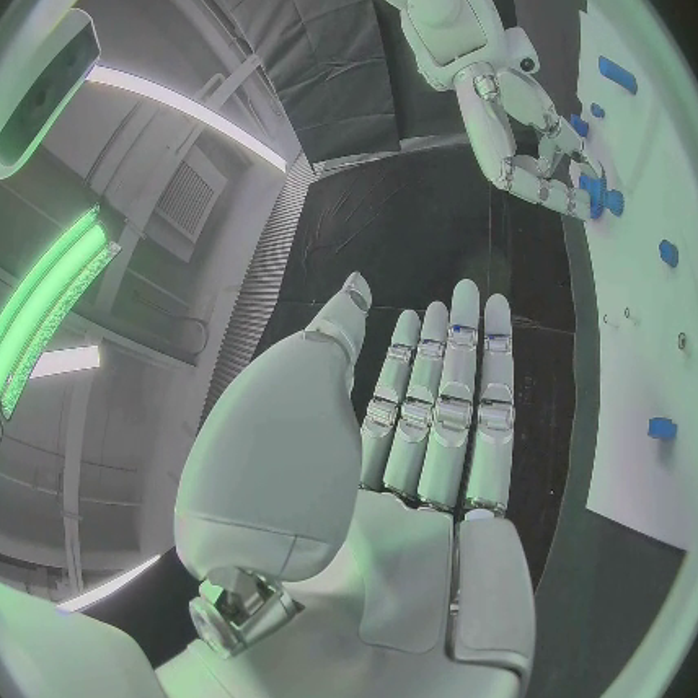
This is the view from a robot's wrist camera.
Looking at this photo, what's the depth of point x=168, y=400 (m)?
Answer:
1.451 m.
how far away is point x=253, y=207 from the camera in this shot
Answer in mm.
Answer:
Looks like 1683 mm.
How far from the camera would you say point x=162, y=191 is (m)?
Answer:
Point x=162, y=191 sits about 1.265 m away.
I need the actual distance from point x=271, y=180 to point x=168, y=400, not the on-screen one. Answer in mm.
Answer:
Close to 1760 mm.
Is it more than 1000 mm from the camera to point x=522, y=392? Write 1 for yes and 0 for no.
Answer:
0
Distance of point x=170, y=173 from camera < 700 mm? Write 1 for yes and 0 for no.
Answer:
0
